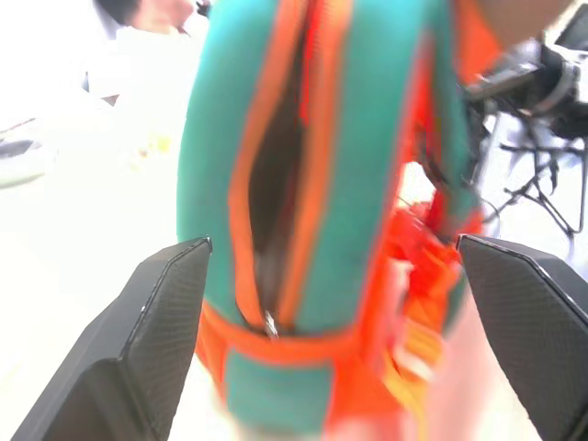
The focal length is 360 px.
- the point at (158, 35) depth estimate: 95cm
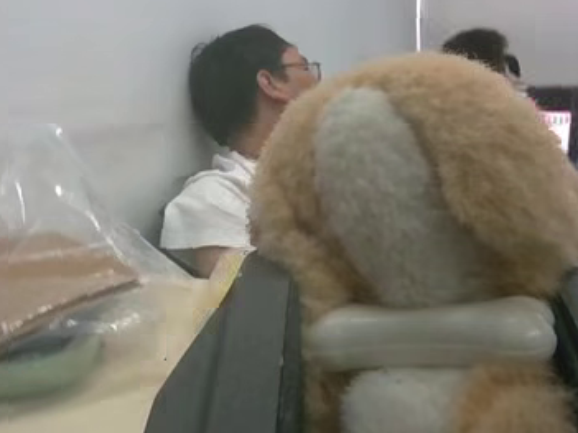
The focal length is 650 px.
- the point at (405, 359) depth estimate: 8cm
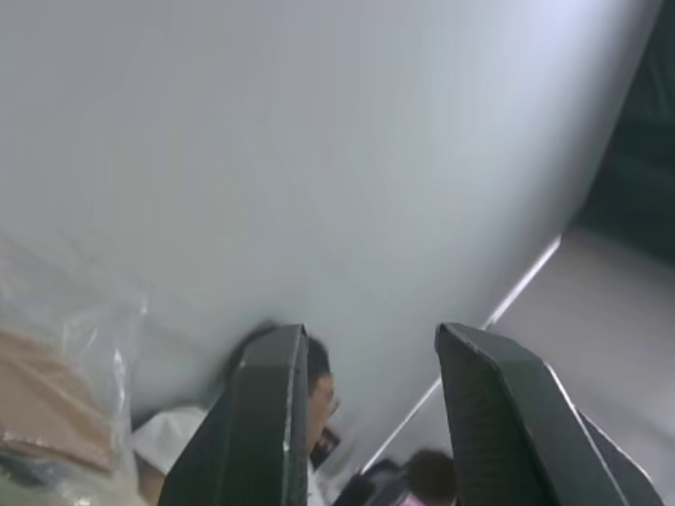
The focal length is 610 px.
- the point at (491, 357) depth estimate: 8cm
